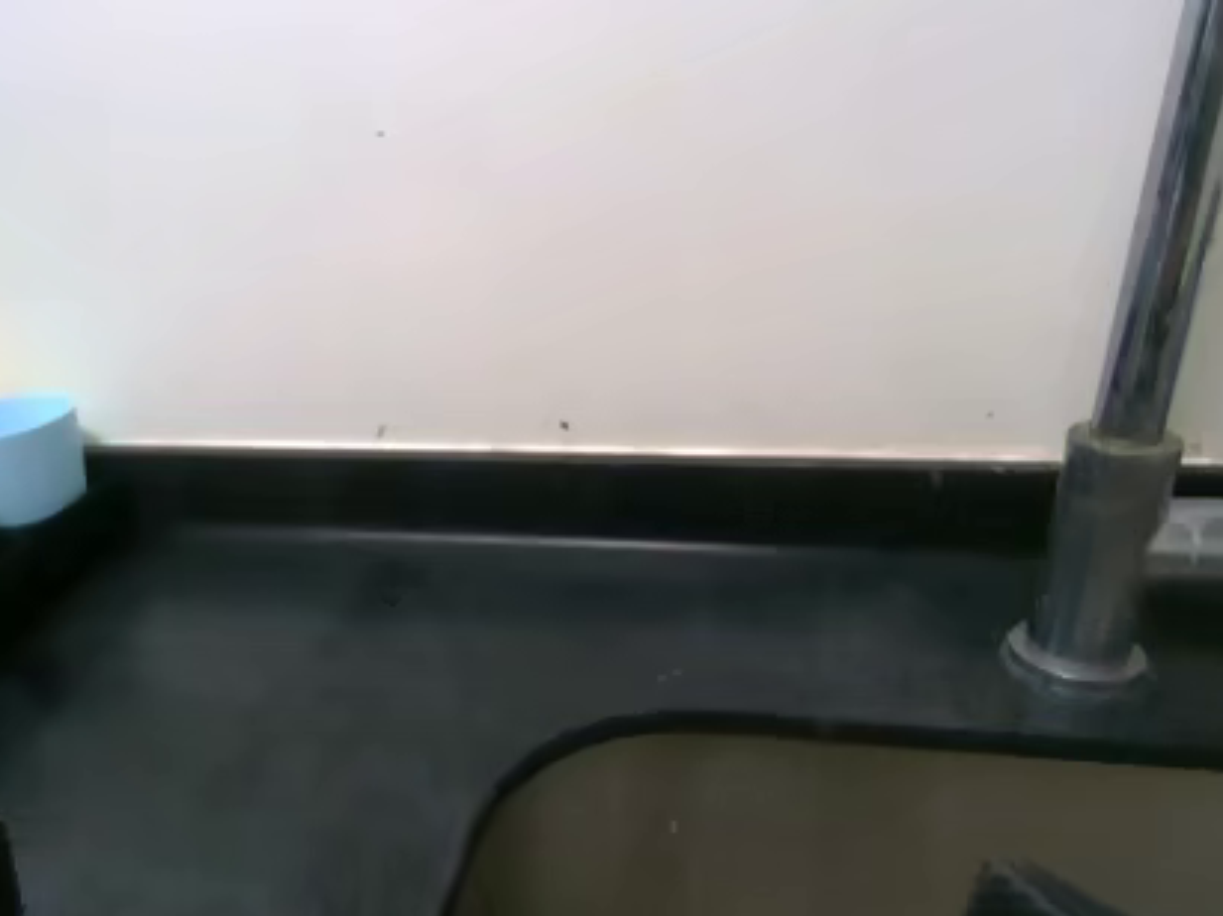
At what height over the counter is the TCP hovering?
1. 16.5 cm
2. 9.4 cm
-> 1. 16.5 cm
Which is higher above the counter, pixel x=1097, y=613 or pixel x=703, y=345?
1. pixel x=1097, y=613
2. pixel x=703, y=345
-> 2. pixel x=703, y=345
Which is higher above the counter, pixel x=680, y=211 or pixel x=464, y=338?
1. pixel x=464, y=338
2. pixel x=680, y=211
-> 2. pixel x=680, y=211
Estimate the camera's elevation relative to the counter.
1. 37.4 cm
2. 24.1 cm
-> 2. 24.1 cm
